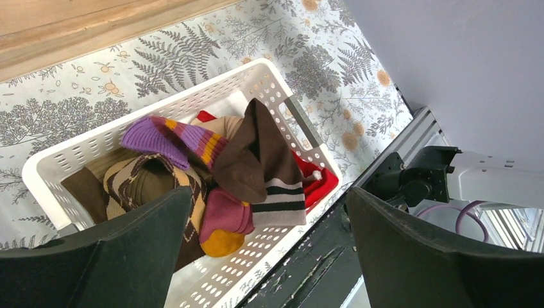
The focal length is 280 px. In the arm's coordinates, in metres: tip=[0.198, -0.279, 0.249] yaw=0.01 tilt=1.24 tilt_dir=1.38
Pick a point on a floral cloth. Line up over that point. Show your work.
Floral cloth: at (68, 97)
Where the gripper would land: (179, 222)
Offset right in the image: about -0.143 m
Offset up in the image: about 0.137 m
Image right, in the arm's axes = (cos(yaw), sin(yaw)) = (cos(0.01), sin(0.01)) = (1.000, 0.010)
Image up, in the arm's axes = (-sin(yaw), cos(yaw)) = (-0.010, 1.000)
Move = offset right * image right + offset up * image up = -0.143 * (1.000, 0.010) + 0.137 * (-0.010, 1.000) = (-0.144, 0.136) m
Goal = tip + move = (0.198, -0.279) + (-0.144, 0.136) = (0.054, -0.143) m
Distance to move = sqrt((-0.144)^2 + 0.136^2) = 0.198 m
Already lined up (within 0.02 m)? 0.198 >= 0.02, so no
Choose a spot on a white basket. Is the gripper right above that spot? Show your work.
White basket: at (212, 283)
Where the gripper would land: (179, 222)
Offset right in the image: about 0.038 m
Offset up in the image: about -0.070 m
Image right, in the arm's axes = (cos(yaw), sin(yaw)) = (cos(0.01), sin(0.01)) = (1.000, 0.010)
Image up, in the arm's axes = (-sin(yaw), cos(yaw)) = (-0.010, 1.000)
Move = offset right * image right + offset up * image up = 0.038 * (1.000, 0.010) + (-0.070) * (-0.010, 1.000) = (0.039, -0.070) m
Goal = tip + move = (0.198, -0.279) + (0.039, -0.070) = (0.237, -0.349) m
Distance to move = sqrt(0.039^2 + (-0.070)^2) = 0.080 m
Lined up (within 0.02 m)? 0.080 >= 0.02, so no
